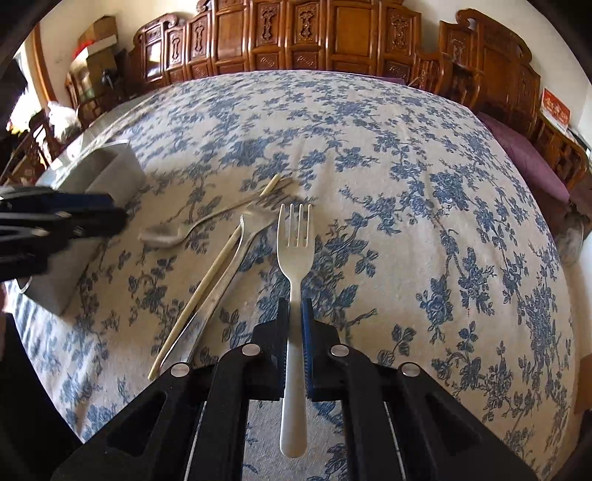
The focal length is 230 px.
What is the distance between the camera and the tray at pixel 107,166 in inches? Tell me briefly. -> It's roughly 6.4 inches from the lens.
depth of the spot at 364,74
Answer in inches. Tell me briefly. -> 34.4 inches from the camera.
How far is the white plastic fork at pixel 296,261 from where the picture was taken in inches? Tell me briefly. -> 5.8 inches from the camera.
Tell me if the spot at 331,153 is farther away than the blue-flowered cloth at pixel 407,184. Answer yes or no. -> Yes.
Which is the more distant of the spot at 107,297 and the spot at 485,225? Tell me briefly. -> The spot at 485,225 sits farther back.
